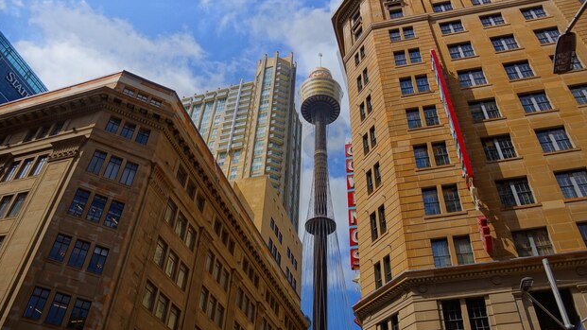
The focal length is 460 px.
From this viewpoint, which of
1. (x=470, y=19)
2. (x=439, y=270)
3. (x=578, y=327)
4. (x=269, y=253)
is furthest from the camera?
(x=269, y=253)

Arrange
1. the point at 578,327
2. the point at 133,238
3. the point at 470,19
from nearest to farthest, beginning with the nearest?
the point at 578,327
the point at 133,238
the point at 470,19

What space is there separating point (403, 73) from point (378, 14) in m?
10.6

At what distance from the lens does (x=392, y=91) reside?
39797 mm

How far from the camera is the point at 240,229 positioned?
5249 centimetres

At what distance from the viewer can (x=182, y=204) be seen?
138 ft

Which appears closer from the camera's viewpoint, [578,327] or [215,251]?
[578,327]

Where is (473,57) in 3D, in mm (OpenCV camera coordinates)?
(15718, -9429, 40589)

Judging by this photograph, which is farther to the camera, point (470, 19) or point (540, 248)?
point (470, 19)

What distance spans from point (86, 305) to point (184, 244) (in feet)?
40.2

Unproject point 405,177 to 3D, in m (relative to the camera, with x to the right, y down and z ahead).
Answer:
(8.12, 0.89, 33.48)

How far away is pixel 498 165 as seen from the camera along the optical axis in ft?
107

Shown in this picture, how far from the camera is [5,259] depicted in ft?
103

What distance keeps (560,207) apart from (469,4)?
2518 cm

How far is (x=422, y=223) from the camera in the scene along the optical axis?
3093 centimetres

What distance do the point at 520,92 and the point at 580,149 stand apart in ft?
23.1

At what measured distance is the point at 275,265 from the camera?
65.2 meters

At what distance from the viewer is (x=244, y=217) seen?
185 ft

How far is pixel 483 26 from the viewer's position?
43.5 m

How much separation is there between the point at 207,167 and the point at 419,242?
24324 millimetres

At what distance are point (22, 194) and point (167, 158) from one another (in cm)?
1171

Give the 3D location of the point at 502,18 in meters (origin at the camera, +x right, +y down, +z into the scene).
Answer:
(19.69, -13.81, 43.72)

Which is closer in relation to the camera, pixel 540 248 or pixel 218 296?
pixel 540 248
